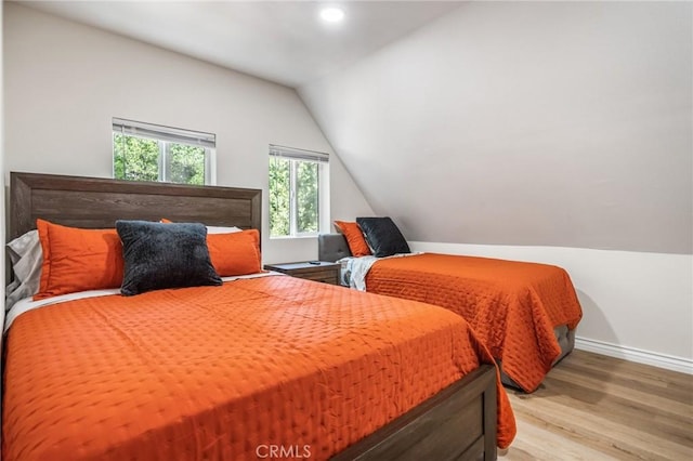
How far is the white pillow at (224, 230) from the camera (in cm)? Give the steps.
Edges: (207, 230), (241, 231)
Real size ≈ 24.8 cm
Size in pixels = √((241 - 207)² + (231 - 230)²) = 34 px
Focal length ≈ 370 px
Depth = focal length · real size / size in pixels = 370 · 24.8 / 34 = 269.9 cm
